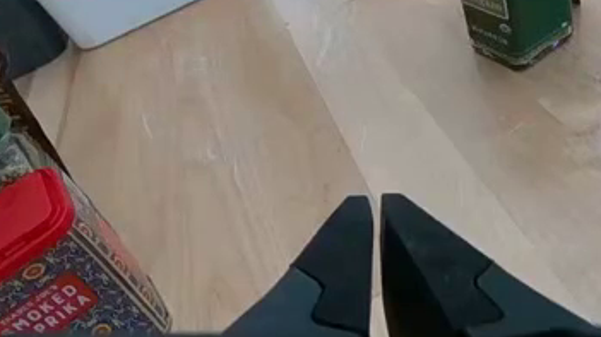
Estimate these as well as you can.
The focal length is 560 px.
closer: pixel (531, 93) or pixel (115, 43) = pixel (531, 93)
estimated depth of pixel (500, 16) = 0.259m
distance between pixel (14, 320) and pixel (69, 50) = 0.399m
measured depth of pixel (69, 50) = 0.545m
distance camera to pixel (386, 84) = 0.319m
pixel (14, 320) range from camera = 0.207m
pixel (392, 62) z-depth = 0.334m
